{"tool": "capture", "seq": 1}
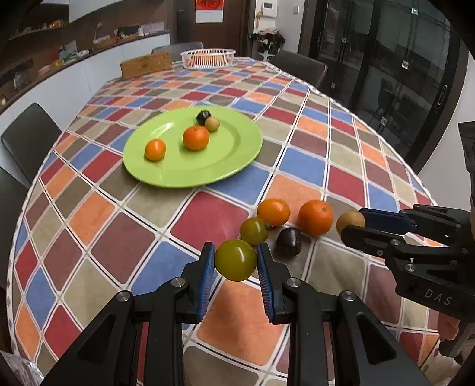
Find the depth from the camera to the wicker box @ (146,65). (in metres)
approximately 0.641 metres
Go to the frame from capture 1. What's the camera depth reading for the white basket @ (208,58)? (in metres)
approximately 0.655 metres
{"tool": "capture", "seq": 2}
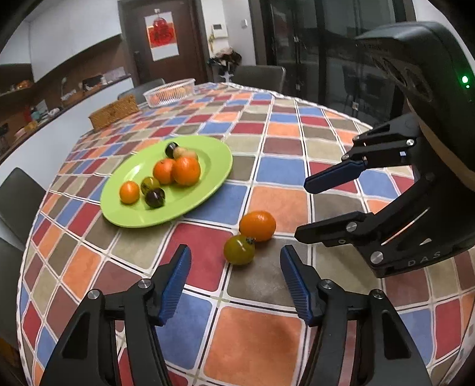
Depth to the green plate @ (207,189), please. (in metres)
approximately 0.219 metres
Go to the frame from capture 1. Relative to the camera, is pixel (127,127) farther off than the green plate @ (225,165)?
yep
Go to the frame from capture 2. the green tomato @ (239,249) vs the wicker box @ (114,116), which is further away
the wicker box
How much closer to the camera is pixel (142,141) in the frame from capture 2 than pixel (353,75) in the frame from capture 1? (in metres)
0.676 metres
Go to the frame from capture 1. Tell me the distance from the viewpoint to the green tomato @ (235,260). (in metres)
approximately 0.110 metres
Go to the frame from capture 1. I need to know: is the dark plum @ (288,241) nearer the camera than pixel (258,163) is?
yep
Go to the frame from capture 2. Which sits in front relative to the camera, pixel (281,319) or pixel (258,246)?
pixel (281,319)
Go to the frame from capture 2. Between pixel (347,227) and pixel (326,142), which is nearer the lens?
pixel (347,227)
